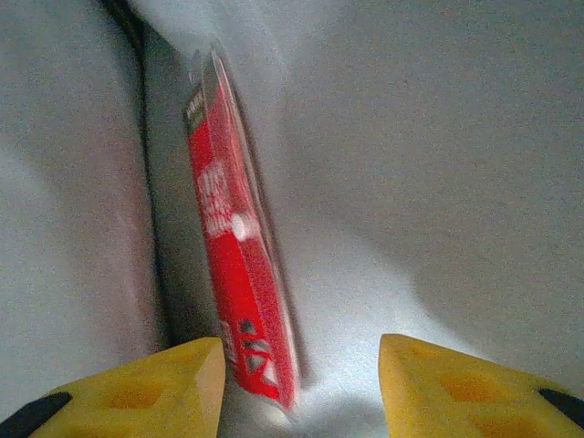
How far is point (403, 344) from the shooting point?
0.270ft

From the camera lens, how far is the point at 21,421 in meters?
0.057

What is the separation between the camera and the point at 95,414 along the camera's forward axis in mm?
58

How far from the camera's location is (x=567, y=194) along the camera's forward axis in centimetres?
8.4

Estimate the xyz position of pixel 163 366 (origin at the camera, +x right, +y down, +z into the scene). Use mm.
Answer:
(-26, 30, 74)

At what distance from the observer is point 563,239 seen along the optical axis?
0.085 meters

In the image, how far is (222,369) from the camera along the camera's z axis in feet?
0.298

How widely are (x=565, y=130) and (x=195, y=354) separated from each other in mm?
99

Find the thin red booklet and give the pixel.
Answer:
(233,265)

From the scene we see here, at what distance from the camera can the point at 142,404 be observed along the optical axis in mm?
72

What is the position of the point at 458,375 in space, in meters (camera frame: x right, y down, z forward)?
(0.033, 0.030, 0.070)

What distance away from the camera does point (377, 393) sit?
131 mm

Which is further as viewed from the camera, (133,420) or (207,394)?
(207,394)

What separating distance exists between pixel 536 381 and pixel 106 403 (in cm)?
7.8

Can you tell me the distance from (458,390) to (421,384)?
11 millimetres

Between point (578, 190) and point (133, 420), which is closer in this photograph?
point (133, 420)
